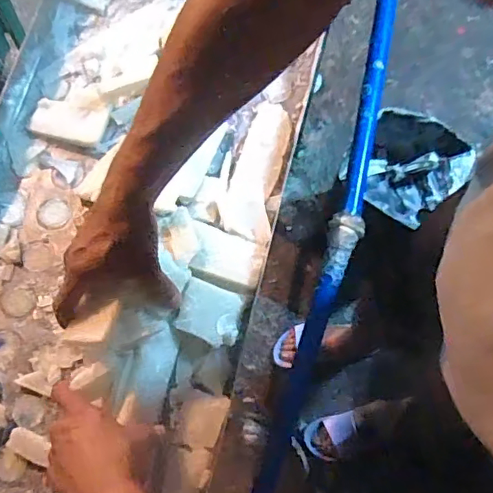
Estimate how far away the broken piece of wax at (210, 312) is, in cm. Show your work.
Endpoints: (181, 303), (240, 326)
True size ≈ 6.7 cm
Size in pixels = √((240 − 181)² + (326 − 303)²) = 63 px
Focal length ≈ 520 px
Depth = focal length × true size ÷ size in pixels = 520 × 6.7 ÷ 63 = 55.3 cm
